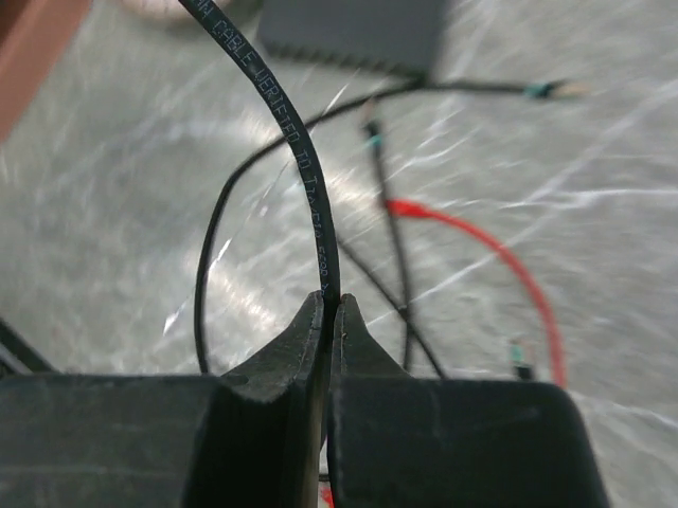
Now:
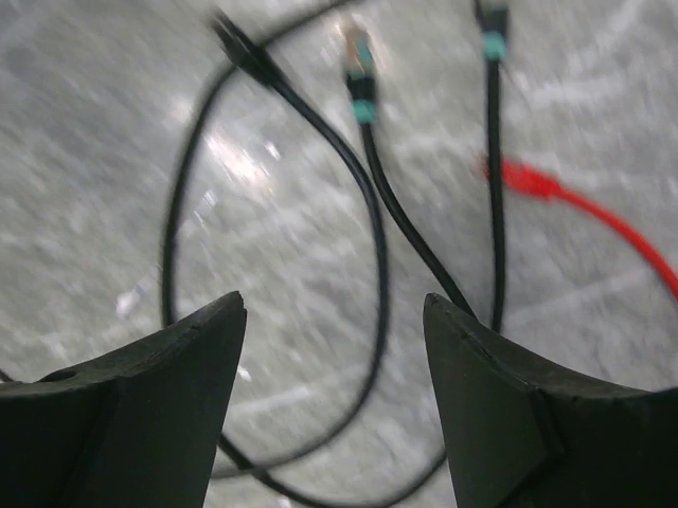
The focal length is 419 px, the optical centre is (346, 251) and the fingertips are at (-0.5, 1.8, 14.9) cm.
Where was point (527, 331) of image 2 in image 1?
[431, 305]
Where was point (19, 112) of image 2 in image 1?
[119, 207]
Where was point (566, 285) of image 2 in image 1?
[449, 270]
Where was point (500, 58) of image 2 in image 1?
[379, 147]
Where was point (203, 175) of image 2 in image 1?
[225, 230]
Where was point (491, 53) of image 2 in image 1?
[373, 145]
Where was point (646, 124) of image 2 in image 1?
[466, 171]
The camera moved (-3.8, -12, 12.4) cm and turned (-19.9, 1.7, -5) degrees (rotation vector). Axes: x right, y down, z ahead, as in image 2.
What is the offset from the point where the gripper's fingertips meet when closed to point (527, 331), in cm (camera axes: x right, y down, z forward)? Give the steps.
Match in image 1: (431, 305)
Lens distortion: small
With the camera's turn undone = (431, 305) rotated by (19.9, -1.7, 5) degrees = (420, 165)
Disparity in y = 165 - 331 = -166 px
Pixels from centre = 165 - 251 = -86 px
Depth = (focal length · move down - pixels from centre · move ahead) / disparity = (419 · (-12) - (-86) · 12.4) / (-166) = (-5028 - (-1066.4)) / (-166) = -3961.6 / (-166) = 23.9 cm
Right of the camera = (x - centre x) · depth / focal length = (527 - 346) · 23.9 / 419 = 10.3 cm
Down from the camera = (y - centre y) · depth / focal length = (331 - 251) · 23.9 / 419 = 4.6 cm
From the fingertips = (right, down, depth) - fingertips = (10.3, 4.6, 23.9) - (-0.5, 1.8, 14.9) = (10.8, 2.8, 9.0) cm
Between the fingers? no
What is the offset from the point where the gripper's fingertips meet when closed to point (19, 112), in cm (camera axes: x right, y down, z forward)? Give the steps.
Match in image 1: (119, 207)
Lens distortion: small
With the camera's turn undone = (119, 207) rotated by (19.9, -1.7, 5) degrees = (87, 21)
Disparity in y = 21 - 112 = -91 px
Pixels from centre = 21 - 251 = -230 px
Depth = (focal length · move down - pixels from centre · move ahead) / disparity = (419 · (-12) - (-230) · 12.4) / (-91) = (-5028 - (-2852)) / (-91) = -2176 / (-91) = 23.9 cm
Right of the camera ≈ -18.9 cm
Down from the camera ≈ -8.1 cm
From the fingertips = (right, down, depth) - fingertips = (-18.9, -8.1, 23.9) - (-0.5, 1.8, 14.9) = (-18.4, -9.9, 9.0) cm
Between the fingers? no
